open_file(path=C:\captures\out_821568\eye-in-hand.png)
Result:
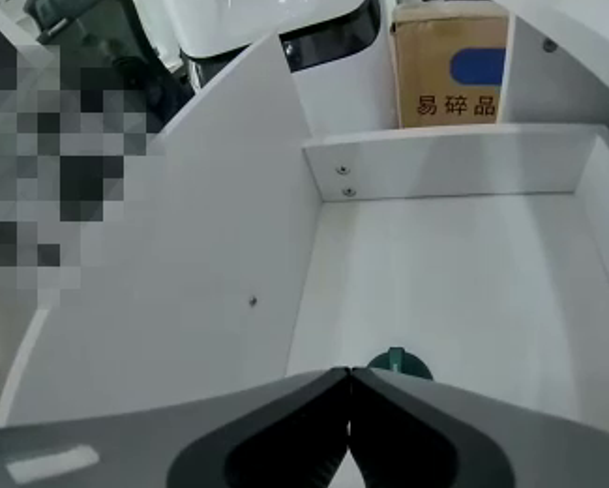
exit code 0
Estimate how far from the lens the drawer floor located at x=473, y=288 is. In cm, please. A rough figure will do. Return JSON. {"answer_cm": 22}
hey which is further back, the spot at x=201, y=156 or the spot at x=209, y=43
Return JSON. {"answer": "spot at x=209, y=43"}
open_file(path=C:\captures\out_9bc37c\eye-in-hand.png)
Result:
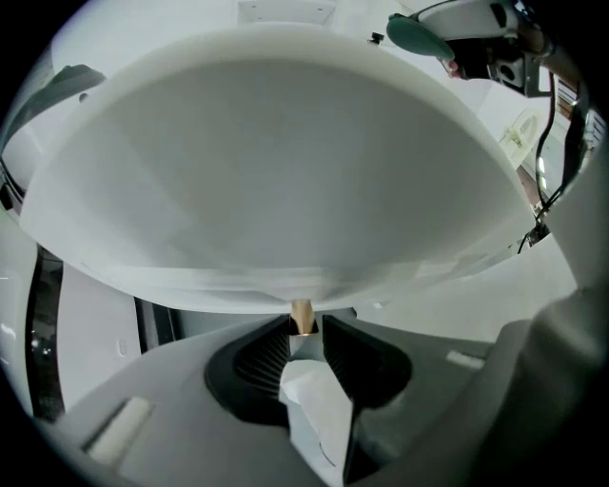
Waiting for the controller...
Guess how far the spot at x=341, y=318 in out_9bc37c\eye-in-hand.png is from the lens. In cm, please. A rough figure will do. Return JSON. {"answer_cm": 9}
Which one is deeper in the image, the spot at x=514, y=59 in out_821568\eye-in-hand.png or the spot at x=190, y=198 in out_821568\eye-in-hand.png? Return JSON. {"answer": "spot at x=514, y=59 in out_821568\\eye-in-hand.png"}
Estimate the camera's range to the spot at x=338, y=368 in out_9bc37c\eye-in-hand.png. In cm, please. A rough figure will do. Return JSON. {"answer_cm": 8}
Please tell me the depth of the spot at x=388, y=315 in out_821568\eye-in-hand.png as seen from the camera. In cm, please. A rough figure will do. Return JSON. {"answer_cm": 23}
